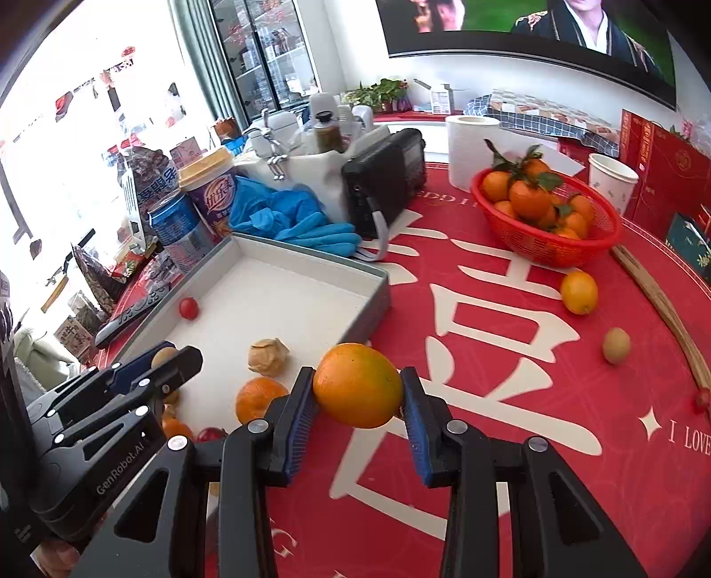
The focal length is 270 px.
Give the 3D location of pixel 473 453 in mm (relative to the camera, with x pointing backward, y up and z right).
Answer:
(-64, -42, 32)

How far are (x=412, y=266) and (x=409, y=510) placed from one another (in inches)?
7.76

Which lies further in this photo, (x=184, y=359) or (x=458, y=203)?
(x=458, y=203)

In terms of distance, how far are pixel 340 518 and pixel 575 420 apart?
15.6 centimetres

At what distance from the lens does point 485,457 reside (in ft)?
0.201

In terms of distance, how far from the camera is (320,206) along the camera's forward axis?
0.283m

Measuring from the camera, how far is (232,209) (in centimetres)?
30.2

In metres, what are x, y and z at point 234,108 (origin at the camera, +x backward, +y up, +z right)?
(-1.747, 1.690, -1.070)

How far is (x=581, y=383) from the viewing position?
0.450ft

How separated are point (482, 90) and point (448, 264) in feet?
5.386

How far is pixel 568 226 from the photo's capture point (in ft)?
0.647

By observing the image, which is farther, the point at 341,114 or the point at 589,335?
the point at 341,114

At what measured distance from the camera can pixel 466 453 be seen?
64 millimetres

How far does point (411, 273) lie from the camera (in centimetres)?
24.2

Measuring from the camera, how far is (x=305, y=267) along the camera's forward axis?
0.249 m

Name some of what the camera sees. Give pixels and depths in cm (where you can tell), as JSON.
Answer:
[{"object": "small green fruit", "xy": [617, 346]}, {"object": "radio", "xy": [387, 178], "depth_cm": 25.8}, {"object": "wooden stick", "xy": [658, 303]}, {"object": "kumquat", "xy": [579, 292], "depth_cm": 15.7}]

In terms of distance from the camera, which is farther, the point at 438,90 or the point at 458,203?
the point at 438,90

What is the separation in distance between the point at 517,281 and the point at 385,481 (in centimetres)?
18.9
